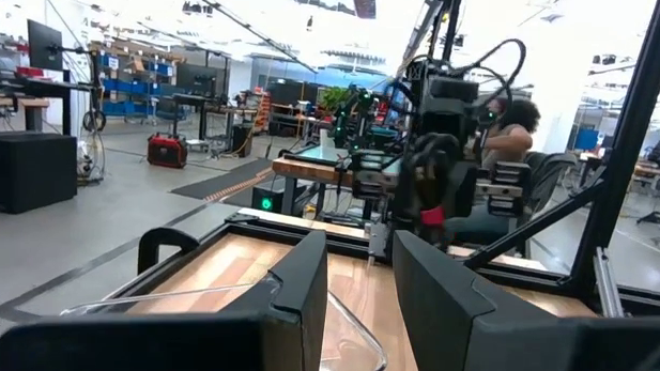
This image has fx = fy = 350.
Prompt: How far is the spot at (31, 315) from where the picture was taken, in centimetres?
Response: ~171.3 centimetres

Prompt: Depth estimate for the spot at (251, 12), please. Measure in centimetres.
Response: ~545.3 centimetres

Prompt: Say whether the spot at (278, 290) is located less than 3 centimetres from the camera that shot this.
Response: Nope

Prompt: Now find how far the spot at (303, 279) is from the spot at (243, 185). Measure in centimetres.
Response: ~450.7 centimetres

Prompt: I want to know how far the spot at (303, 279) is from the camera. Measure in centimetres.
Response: ~7.2 centimetres

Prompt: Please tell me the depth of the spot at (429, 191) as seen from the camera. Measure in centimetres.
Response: ~39.0 centimetres

